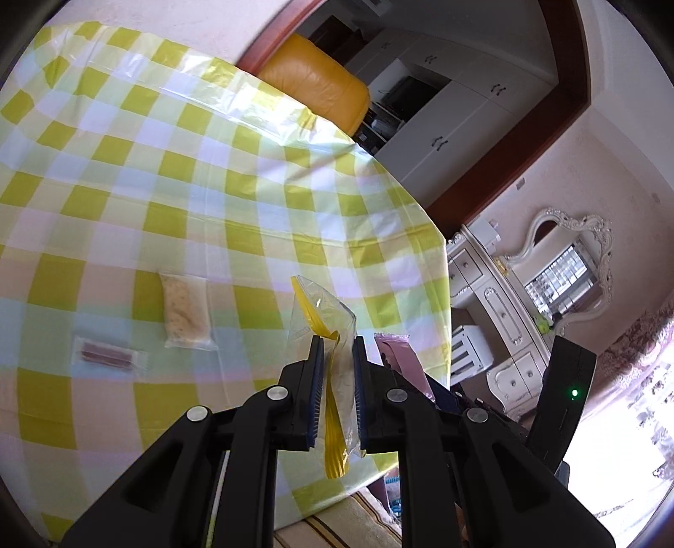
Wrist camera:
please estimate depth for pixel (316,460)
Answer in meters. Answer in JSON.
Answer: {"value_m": 0.204}
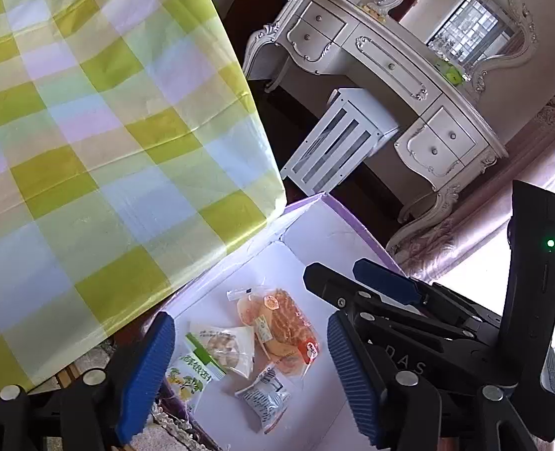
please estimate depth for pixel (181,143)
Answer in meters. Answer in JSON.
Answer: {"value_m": 0.265}
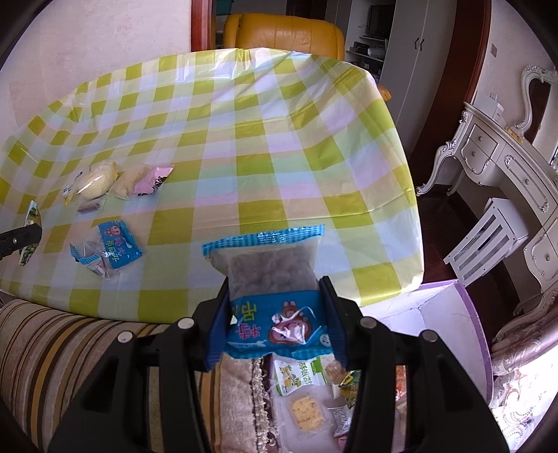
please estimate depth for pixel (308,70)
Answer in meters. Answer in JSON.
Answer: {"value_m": 0.409}
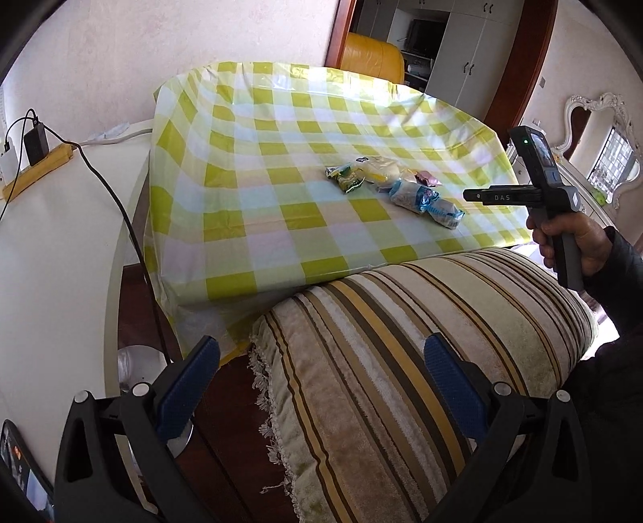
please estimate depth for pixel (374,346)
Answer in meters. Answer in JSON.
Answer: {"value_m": 0.185}
